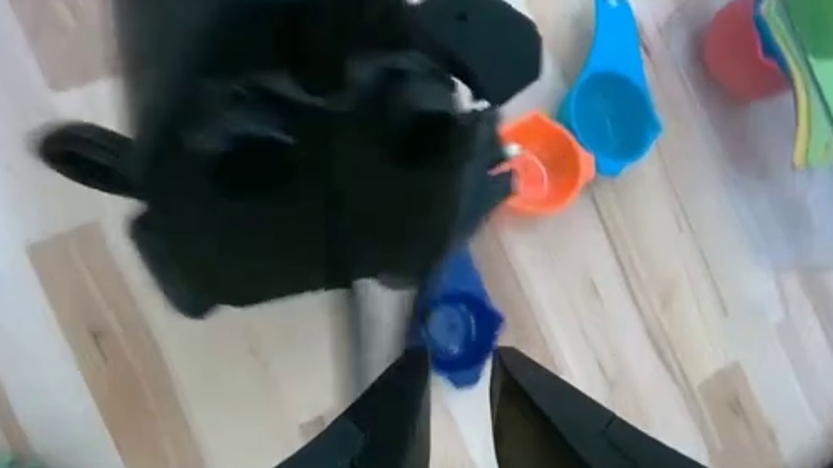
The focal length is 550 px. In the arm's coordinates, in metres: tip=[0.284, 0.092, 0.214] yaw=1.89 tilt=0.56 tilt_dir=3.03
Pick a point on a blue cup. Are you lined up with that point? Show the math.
Blue cup: at (455, 330)
Going straight down, the gripper lands at: (332, 358)
Offset right in the image ≈ 0.073 m
Offset up in the image ≈ 0.018 m
Image right, in the arm's axes = (cos(yaw), sin(yaw)) = (cos(1.89), sin(1.89)) = (-0.314, 0.949)
Image up, in the arm's axes = (-sin(yaw), cos(yaw)) = (-0.949, -0.314)
Move = offset right · image right + offset up · image up = 0.073 · (-0.314, 0.949) + 0.018 · (-0.949, -0.314) = (-0.040, 0.064) m
Target = tip + move = (0.284, 0.092) + (-0.040, 0.064) = (0.244, 0.156) m
Distance to move = √((-0.040)² + 0.064²) = 0.075 m
Lined up (within 0.02 m)? 0.075 ≥ 0.02, so no
